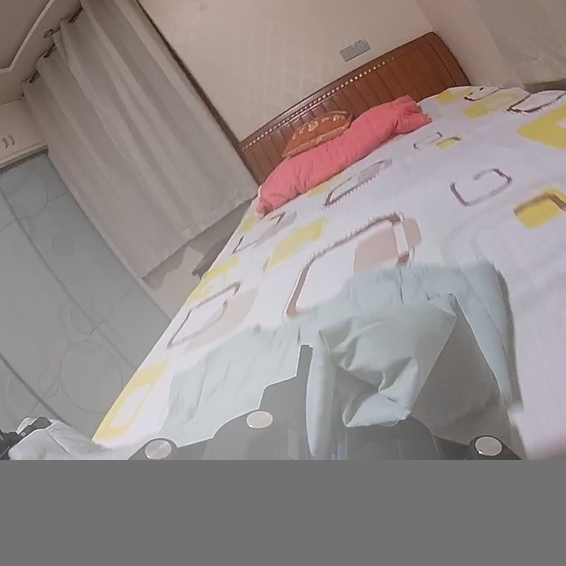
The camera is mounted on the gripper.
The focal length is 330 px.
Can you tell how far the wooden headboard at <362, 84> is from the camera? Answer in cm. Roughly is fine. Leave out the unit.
171

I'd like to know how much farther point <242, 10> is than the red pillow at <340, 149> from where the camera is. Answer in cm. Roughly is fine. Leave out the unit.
32

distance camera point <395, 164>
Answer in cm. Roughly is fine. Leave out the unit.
95

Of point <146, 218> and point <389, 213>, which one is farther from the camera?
point <146, 218>

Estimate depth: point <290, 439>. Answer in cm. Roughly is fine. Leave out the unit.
7

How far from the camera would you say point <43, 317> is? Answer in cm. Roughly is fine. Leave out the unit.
174

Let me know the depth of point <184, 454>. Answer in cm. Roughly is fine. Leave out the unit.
7

